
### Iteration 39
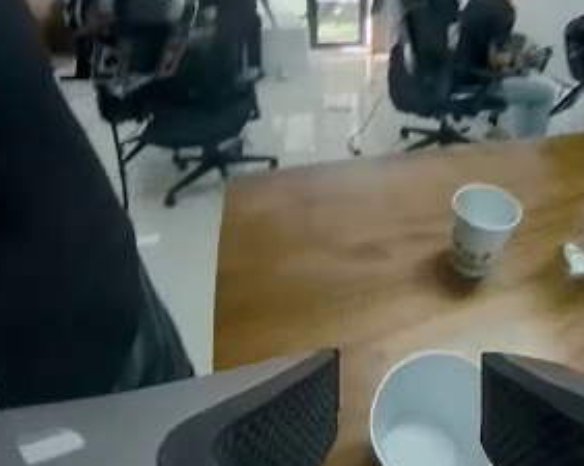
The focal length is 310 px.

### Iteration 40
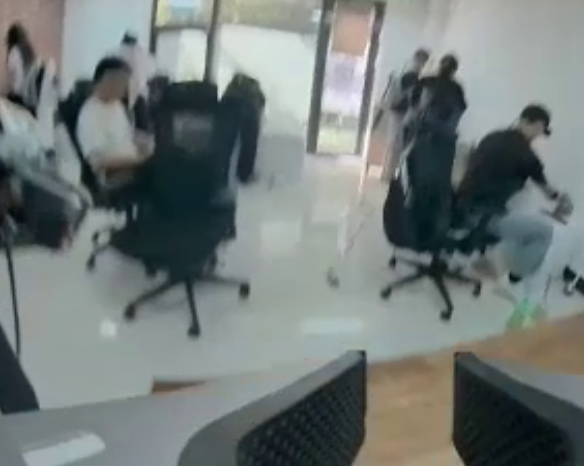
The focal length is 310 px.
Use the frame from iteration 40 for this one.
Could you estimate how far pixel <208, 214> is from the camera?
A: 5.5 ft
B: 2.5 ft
A: 5.5 ft
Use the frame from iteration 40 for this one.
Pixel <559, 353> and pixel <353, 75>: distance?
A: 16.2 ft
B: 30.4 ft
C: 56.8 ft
A: 16.2 ft
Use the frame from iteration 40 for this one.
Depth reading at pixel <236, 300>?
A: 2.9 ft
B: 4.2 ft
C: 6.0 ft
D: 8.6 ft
C: 6.0 ft
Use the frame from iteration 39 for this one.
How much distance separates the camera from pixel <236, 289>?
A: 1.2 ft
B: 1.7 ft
A: 1.2 ft
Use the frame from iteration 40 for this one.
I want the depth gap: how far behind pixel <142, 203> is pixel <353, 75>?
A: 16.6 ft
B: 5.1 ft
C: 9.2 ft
C: 9.2 ft
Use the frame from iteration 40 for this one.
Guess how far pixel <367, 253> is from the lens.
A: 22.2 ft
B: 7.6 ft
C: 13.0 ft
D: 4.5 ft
B: 7.6 ft
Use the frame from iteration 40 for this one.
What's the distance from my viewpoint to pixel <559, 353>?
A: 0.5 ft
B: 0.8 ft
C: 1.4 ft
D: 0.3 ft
C: 1.4 ft
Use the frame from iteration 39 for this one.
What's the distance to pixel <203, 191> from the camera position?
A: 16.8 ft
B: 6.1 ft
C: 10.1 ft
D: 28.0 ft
B: 6.1 ft
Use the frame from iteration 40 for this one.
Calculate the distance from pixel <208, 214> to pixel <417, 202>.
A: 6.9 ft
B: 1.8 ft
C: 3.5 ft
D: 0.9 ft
C: 3.5 ft
